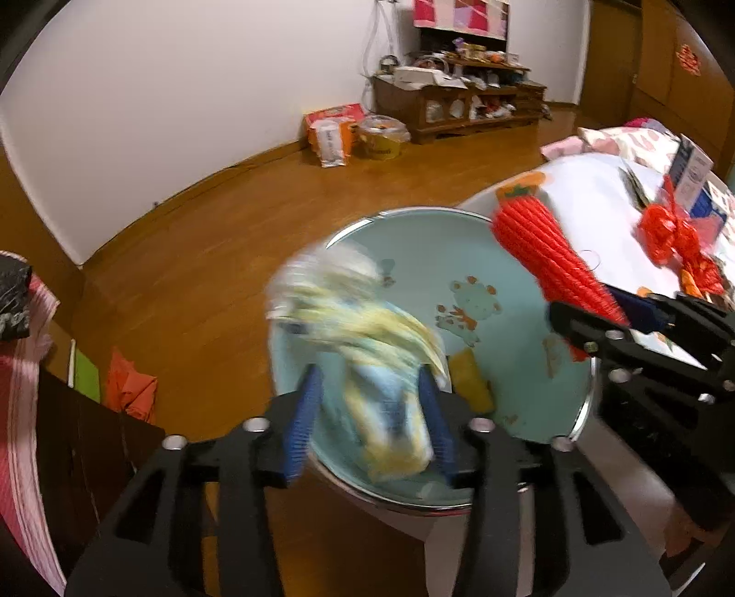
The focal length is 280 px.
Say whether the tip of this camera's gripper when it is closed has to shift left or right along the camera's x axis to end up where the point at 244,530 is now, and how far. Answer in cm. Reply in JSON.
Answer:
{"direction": "left", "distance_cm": 2.5}

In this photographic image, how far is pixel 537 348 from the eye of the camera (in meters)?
0.216

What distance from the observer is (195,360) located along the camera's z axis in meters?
0.850

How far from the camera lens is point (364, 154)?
148.6cm

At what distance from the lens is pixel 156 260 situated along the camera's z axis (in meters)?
1.179

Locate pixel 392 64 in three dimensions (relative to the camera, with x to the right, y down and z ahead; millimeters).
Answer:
(171, -1609, 1412)

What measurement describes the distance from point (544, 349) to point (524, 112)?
2519 mm

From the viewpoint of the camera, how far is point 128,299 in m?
1.043

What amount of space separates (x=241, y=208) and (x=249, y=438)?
1.499 metres

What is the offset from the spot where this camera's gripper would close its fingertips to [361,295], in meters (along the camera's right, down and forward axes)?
(-0.003, -0.038, 0.000)

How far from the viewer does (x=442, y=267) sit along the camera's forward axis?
275 mm

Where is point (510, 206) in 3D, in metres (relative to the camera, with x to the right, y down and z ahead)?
(0.091, -0.061, 0.158)

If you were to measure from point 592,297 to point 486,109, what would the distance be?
215.7cm

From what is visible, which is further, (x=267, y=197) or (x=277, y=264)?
(x=267, y=197)

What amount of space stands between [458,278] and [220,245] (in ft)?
3.979

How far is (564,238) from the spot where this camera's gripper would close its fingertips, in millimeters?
139

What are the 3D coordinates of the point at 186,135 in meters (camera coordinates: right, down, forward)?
(-1.061, -0.976, 1.190)

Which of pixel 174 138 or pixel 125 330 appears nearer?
pixel 125 330

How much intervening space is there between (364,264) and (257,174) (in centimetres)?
170.1

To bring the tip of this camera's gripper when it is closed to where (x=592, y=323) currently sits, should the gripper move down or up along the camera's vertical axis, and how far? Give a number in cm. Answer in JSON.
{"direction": "up", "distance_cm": 2.4}

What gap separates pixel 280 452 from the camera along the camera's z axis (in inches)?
2.63

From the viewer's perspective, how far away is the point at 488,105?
1.562m

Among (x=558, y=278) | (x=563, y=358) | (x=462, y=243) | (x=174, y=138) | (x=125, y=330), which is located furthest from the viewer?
(x=174, y=138)

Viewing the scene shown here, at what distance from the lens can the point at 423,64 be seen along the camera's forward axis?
1.267m

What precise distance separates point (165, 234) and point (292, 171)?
837mm

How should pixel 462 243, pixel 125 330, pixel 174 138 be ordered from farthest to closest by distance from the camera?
pixel 174 138
pixel 125 330
pixel 462 243

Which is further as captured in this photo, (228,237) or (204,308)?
(228,237)
